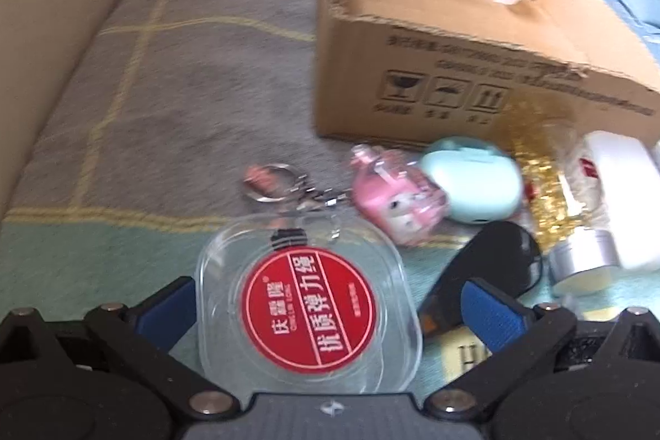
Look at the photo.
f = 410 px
How big is the pink translucent toy seen at (393, 195) along its longest side? A rough figure will do. Don't use digits. fifty millimetres
Is it the red round label seen at (307, 305) or the pink translucent toy seen at (393, 195) that's closer to the camera? the red round label
If I'm looking through this camera, how far away is the shallow brown cardboard box seen at (418, 61)? A rough figure will do. Don't use digits. one hundred seventy-nine millimetres
need width of the pink translucent toy seen at (393, 195)
A rough figure will do. Don't use digits. thirty-two millimetres
